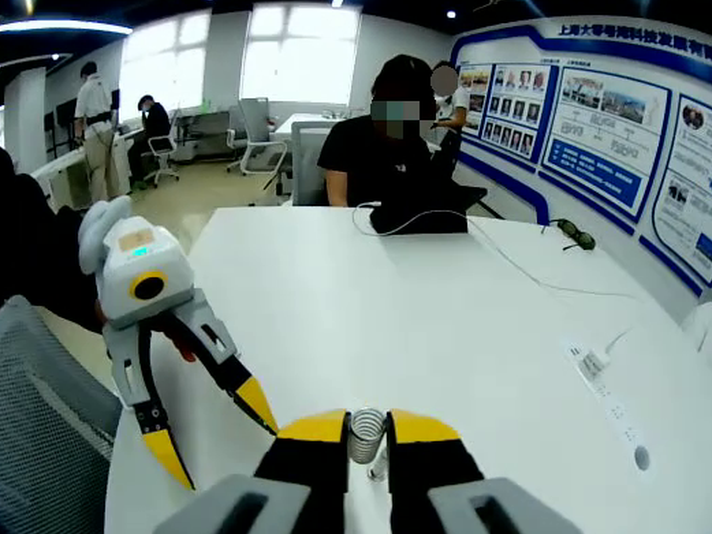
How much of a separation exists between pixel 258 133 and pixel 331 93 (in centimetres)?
258.8

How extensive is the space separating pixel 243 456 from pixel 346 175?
853 mm

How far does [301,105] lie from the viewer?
155.83 inches

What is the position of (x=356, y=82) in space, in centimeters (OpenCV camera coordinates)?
(-3.5, -290.3, 386.2)

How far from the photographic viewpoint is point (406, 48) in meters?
3.605

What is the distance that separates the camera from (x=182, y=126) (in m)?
3.305

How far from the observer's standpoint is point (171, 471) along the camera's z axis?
4.88 inches

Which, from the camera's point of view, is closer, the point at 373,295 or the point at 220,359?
the point at 220,359

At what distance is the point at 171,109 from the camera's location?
3.287 meters

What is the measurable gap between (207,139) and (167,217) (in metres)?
2.008

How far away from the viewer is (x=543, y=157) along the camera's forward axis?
2202 millimetres

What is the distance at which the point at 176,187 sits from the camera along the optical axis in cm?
283.2

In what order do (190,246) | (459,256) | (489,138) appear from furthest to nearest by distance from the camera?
1. (489,138)
2. (190,246)
3. (459,256)

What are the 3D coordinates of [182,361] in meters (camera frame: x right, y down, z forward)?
(-0.195, 0.103, 0.266)

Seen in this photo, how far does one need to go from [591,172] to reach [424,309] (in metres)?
2.349

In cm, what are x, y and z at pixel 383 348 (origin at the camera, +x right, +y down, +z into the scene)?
(3.1, 9.5, 32.3)

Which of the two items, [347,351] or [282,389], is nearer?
[282,389]

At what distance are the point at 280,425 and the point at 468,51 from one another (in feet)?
15.724

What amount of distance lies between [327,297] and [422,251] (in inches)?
8.87

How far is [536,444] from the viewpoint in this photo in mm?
215

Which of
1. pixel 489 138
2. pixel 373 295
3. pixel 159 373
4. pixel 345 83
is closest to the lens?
pixel 159 373

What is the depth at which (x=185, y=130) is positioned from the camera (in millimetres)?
3359

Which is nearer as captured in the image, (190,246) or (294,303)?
(294,303)
